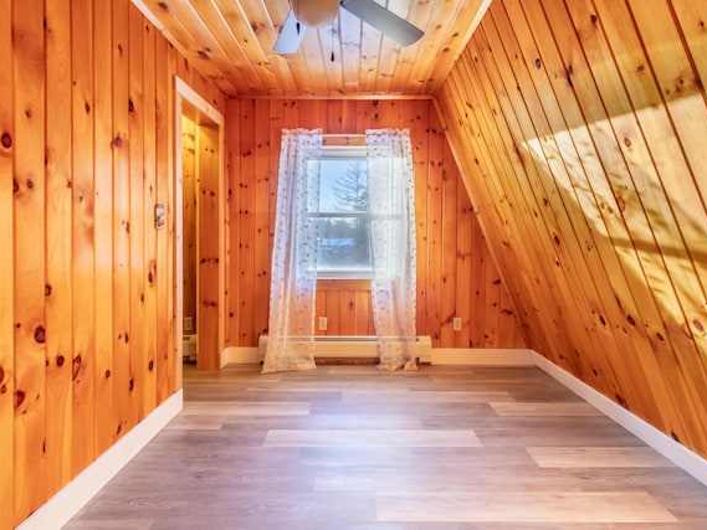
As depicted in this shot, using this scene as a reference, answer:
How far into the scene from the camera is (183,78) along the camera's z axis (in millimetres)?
2820

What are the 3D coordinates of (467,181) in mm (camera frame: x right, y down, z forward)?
(937, -681, 3523)

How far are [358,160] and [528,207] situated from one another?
68.0 inches

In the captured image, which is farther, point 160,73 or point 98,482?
point 160,73

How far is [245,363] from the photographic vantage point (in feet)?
12.4

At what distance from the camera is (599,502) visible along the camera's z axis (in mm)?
1765

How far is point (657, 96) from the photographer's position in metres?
1.23

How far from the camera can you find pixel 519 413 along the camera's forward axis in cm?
266

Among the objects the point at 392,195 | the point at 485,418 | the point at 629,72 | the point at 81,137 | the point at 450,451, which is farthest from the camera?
the point at 392,195

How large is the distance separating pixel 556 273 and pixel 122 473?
2.48 meters

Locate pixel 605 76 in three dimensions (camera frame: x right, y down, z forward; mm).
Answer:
(840, -628, 1419)

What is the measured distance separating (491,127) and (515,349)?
2034 mm

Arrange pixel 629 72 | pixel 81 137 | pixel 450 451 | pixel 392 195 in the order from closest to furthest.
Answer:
1. pixel 629 72
2. pixel 81 137
3. pixel 450 451
4. pixel 392 195

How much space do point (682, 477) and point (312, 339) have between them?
2.54 metres

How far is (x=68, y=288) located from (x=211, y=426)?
120 centimetres

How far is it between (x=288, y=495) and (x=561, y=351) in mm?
2233

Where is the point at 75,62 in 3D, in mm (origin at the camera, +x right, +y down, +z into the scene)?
(-1091, -796, 1740)

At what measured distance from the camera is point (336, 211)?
381cm

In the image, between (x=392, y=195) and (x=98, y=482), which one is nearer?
(x=98, y=482)

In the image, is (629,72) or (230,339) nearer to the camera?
(629,72)

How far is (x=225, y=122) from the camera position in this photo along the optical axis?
12.2 ft

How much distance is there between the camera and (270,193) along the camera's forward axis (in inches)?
148

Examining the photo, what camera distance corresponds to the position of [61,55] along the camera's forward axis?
166 centimetres
